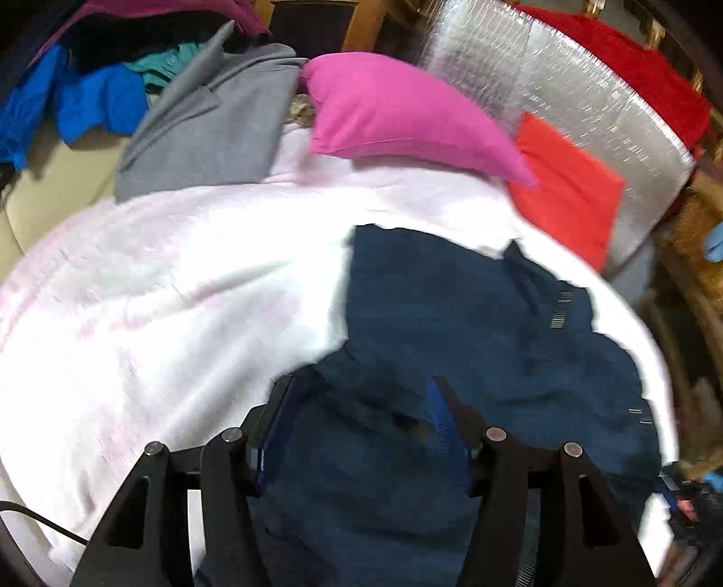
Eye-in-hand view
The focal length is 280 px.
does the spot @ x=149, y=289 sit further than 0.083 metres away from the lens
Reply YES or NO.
YES
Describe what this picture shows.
A two-fingered gripper reaches toward a dark navy garment on a white-covered surface, with colorful cushions and other pieces of fabric around the back.
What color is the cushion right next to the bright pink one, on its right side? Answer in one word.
Red
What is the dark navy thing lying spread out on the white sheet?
A piece of clothing
